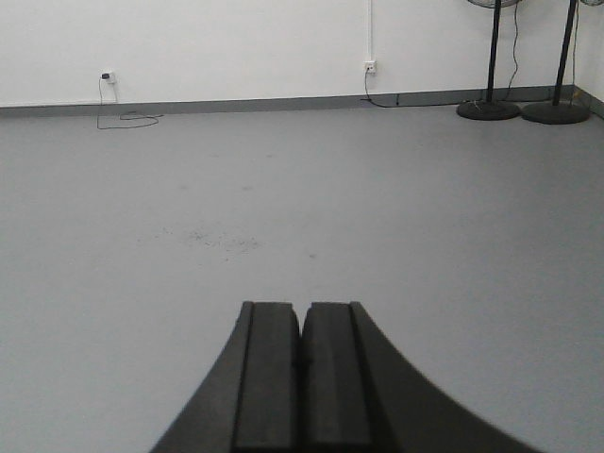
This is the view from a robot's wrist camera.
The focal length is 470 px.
### If I'm looking through this camera, how far away is the grey baseboard located at (x=237, y=105)? [metres]
about 3.62 m

### What's the depth of the surface at (x=536, y=54) in this frame? [metres]
about 3.05 m

### Which one is deeper in the image, the surface at (x=158, y=137) or the surface at (x=120, y=92)?
the surface at (x=120, y=92)

### Would you say the surface at (x=527, y=388) or the surface at (x=482, y=54) is farther from the camera?
the surface at (x=482, y=54)

### What's the camera's distance to the surface at (x=193, y=312)? [metres]
about 1.52 m

### Please report the distance between the lens and the surface at (x=275, y=289). [metres]
about 1.60 m

### what's the real distance the surface at (x=527, y=388) to the surface at (x=536, y=54)
[metres]
about 2.58 m

